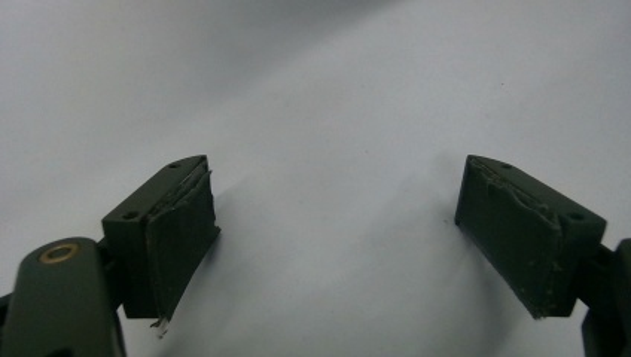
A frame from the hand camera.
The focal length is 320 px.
Input: Ranking the surface at 280,39 and the surface at 411,213 by distance from the camera, which comes out farther?
Output: the surface at 280,39
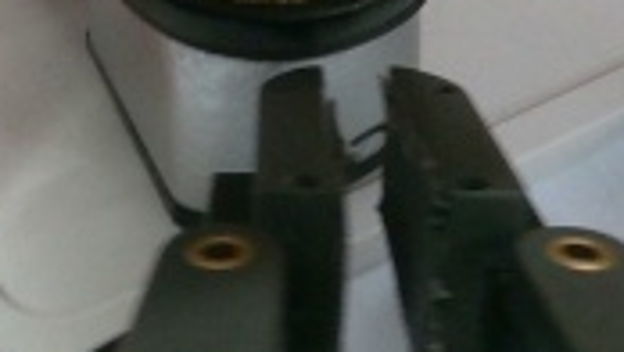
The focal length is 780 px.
Input: Ranking the surface at 500,52 and the surface at 622,303 by distance from the camera, which comes out farther?
Output: the surface at 500,52
